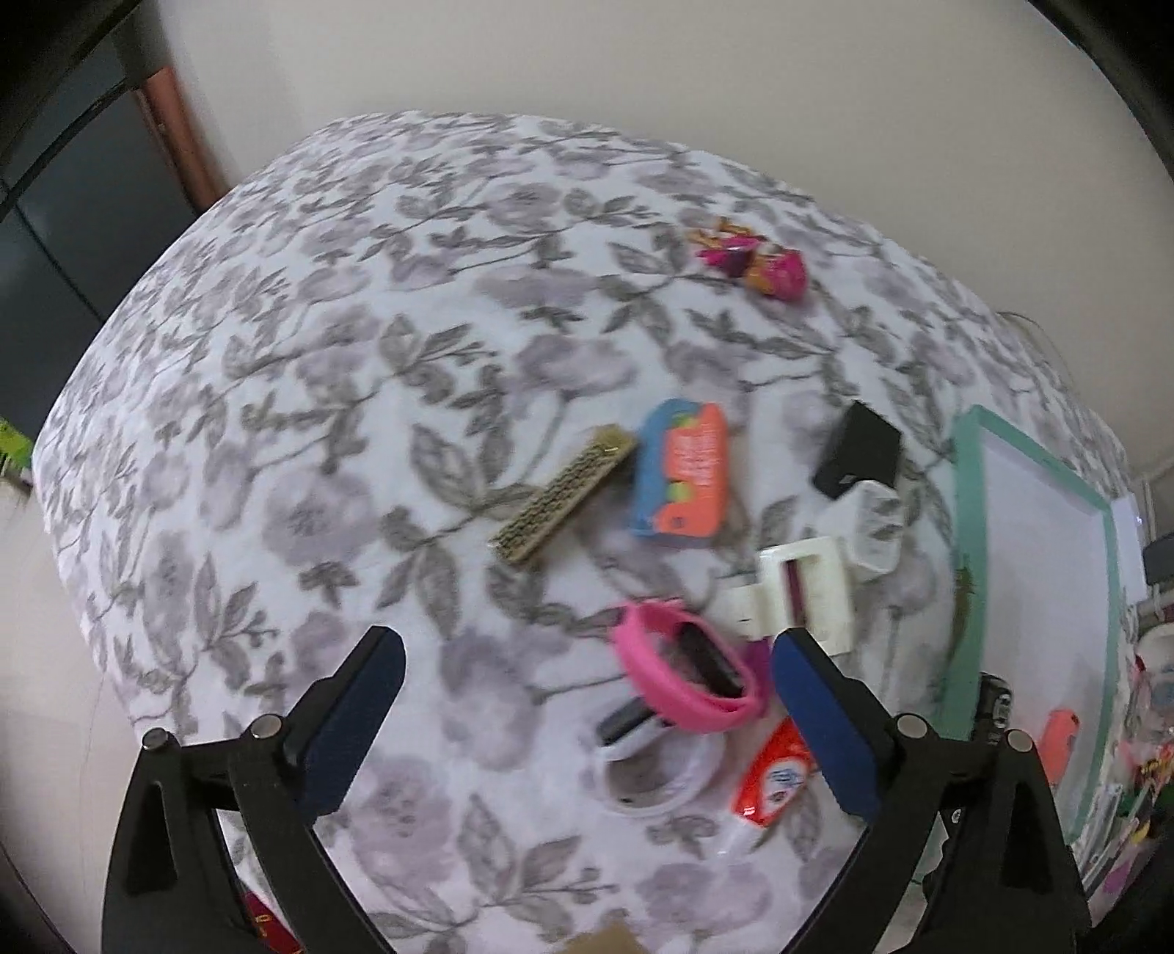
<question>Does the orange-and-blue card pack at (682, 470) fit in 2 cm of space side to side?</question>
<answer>nope</answer>
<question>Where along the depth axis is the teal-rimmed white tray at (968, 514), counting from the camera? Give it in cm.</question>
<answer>20.4 cm</answer>
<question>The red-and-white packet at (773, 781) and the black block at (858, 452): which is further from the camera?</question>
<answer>the black block</answer>
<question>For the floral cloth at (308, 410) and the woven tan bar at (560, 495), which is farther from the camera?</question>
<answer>the floral cloth</answer>
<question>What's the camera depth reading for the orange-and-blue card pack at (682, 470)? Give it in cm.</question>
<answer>20.4 cm</answer>
